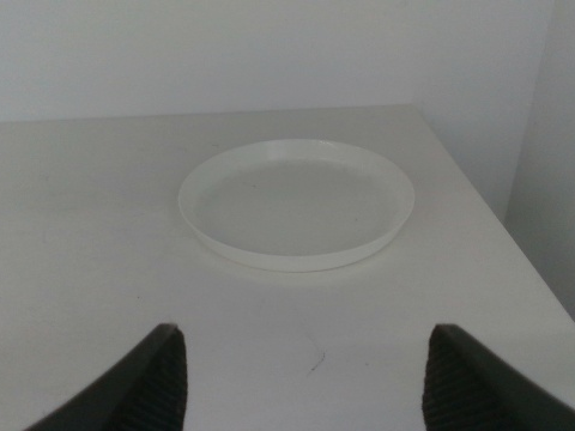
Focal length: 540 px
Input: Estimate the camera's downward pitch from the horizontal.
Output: 32 deg
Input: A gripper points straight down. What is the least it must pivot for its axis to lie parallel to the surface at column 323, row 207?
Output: 89 deg
